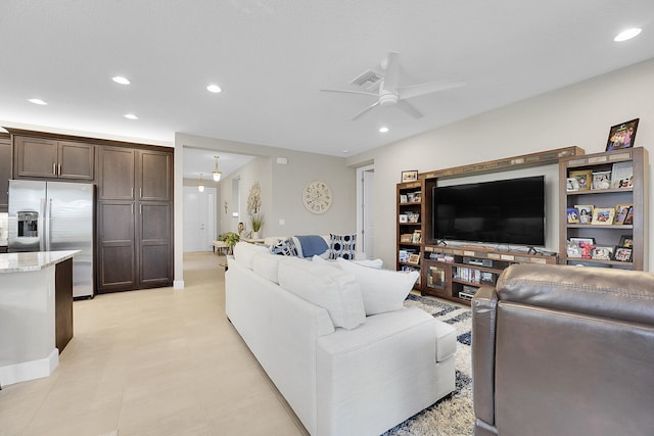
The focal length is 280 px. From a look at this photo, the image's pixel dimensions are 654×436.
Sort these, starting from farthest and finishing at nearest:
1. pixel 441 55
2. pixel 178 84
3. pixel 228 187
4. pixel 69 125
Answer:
pixel 228 187 → pixel 69 125 → pixel 178 84 → pixel 441 55

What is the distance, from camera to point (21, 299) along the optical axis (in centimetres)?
202

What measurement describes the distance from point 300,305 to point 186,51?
91.8 inches

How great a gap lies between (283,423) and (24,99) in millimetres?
4605

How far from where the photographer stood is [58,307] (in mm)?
2391

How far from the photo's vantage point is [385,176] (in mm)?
5273

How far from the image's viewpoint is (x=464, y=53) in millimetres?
2385

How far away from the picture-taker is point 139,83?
289cm

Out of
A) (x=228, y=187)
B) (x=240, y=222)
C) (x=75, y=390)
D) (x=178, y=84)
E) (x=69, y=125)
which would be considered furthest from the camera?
(x=228, y=187)

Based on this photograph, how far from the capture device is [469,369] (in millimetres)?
2137

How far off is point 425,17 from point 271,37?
1160 millimetres

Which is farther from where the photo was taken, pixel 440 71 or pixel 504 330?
pixel 440 71

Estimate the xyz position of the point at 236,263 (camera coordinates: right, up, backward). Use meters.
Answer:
(-0.98, -0.50, -2.98)

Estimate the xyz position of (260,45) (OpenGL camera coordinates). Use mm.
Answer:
(-552, 1425, -2275)

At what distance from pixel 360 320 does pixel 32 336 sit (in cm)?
246

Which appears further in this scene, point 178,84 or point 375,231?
point 375,231

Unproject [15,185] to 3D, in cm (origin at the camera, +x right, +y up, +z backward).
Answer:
(-413, 43, -366)

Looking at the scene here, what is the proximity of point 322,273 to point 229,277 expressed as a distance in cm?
186

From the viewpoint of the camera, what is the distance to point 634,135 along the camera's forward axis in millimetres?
2451

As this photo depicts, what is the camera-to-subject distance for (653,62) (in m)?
2.42

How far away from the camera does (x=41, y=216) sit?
12.3 ft

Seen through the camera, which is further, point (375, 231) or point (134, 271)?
point (375, 231)

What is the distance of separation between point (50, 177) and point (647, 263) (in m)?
7.04
